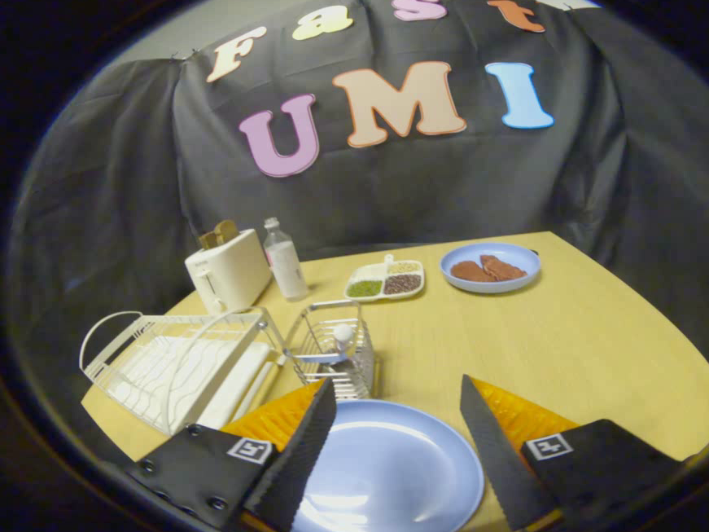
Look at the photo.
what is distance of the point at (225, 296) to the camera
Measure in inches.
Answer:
21.9 inches
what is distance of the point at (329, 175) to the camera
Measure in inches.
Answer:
31.9 inches
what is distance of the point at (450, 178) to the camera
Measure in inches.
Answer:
27.9 inches
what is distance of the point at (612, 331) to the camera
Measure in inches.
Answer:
9.2 inches
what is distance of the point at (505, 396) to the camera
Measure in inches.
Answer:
3.8 inches
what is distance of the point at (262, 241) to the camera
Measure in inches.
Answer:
38.7 inches
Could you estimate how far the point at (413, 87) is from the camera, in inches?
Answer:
24.3 inches
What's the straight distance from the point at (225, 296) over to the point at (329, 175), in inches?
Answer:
20.5 inches
